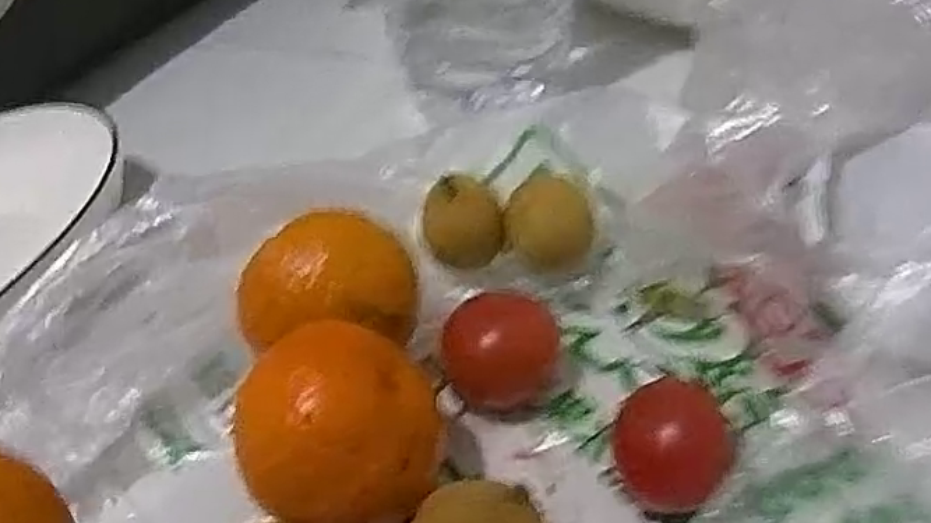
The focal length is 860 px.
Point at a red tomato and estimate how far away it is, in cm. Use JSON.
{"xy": [669, 430], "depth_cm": 16.6}
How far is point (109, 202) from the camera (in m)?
0.26
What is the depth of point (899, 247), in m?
0.16
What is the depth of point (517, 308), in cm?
19.6
